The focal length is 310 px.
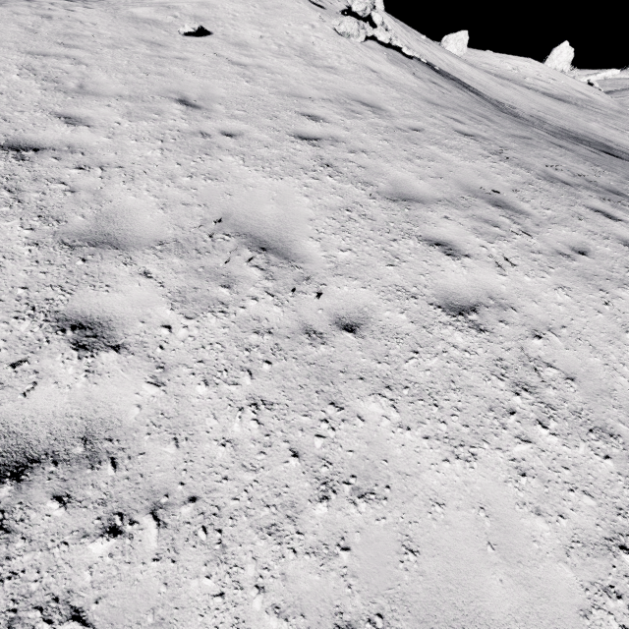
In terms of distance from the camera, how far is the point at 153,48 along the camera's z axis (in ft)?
25.3

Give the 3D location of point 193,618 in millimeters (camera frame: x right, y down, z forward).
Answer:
(-659, 1651, 1707)

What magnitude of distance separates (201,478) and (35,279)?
7.88ft

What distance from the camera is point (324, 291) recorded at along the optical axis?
3379 mm

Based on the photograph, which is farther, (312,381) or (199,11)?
(199,11)

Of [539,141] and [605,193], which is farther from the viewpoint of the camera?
[539,141]

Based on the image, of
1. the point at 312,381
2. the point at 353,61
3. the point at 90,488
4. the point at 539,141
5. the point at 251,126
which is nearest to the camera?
the point at 90,488

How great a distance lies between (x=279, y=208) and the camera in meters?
4.17

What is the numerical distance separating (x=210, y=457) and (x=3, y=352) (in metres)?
1.82

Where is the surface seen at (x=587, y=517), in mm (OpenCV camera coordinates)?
(2056, 1530, 2371)

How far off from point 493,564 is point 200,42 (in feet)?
40.1

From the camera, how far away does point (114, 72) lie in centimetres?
627

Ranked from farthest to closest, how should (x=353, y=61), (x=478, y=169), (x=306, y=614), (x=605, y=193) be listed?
(x=353, y=61)
(x=605, y=193)
(x=478, y=169)
(x=306, y=614)

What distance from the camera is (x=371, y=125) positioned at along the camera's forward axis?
21.8 ft

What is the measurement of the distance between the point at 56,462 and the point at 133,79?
7.21 metres

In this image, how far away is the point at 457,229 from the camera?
456 cm

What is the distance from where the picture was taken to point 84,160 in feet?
13.5

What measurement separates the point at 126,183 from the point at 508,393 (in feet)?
16.2

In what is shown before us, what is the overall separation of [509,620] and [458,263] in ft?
11.0

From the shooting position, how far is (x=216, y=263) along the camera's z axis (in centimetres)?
337

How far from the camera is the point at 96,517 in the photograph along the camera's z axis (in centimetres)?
190

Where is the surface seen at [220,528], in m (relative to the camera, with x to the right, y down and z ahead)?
(-0.59, 1.34, 1.97)

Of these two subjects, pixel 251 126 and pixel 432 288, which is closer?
pixel 432 288
